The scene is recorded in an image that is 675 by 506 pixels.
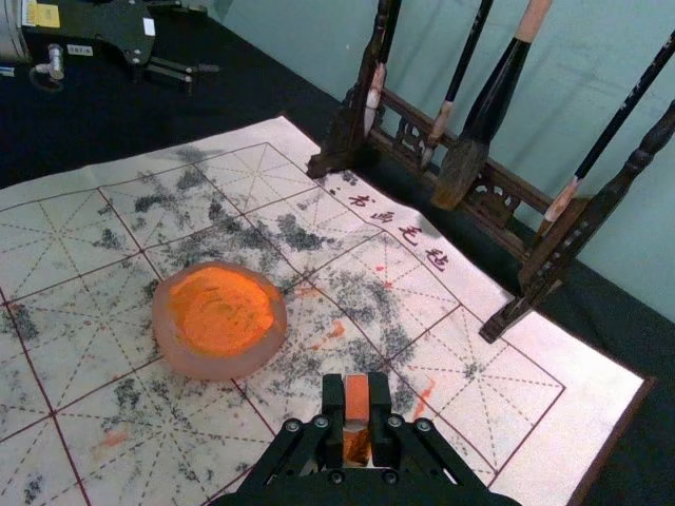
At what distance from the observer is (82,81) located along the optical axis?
1.735 ft

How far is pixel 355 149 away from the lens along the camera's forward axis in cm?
46.1

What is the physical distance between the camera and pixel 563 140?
411 mm

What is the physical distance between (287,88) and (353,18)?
0.135 m

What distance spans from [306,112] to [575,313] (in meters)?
0.408

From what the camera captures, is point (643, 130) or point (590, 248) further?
point (590, 248)

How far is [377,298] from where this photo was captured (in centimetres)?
34.8

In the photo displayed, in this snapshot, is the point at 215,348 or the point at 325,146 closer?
the point at 215,348

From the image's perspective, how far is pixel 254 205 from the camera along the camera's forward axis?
0.418 m

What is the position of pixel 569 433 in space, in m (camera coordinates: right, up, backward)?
(0.165, -0.128, -0.290)

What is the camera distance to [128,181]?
1.353 ft

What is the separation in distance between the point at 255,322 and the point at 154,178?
8.56 inches

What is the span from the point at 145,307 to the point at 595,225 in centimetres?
33.3

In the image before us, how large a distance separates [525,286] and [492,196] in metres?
0.082

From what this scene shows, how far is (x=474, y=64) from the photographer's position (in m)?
0.448

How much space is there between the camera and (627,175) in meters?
0.262

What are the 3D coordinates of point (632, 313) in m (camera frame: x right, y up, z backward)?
(0.280, -0.057, -0.388)

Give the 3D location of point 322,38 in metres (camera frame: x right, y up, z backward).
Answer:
(-0.018, 0.313, -0.601)

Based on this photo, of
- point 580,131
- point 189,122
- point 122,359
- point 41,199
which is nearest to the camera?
point 122,359

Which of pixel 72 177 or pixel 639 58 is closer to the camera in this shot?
pixel 639 58

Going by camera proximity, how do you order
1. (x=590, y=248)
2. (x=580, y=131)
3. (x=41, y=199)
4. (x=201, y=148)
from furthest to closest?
1. (x=201, y=148)
2. (x=590, y=248)
3. (x=580, y=131)
4. (x=41, y=199)

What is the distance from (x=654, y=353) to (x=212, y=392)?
0.366m

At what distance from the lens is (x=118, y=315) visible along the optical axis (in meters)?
0.304
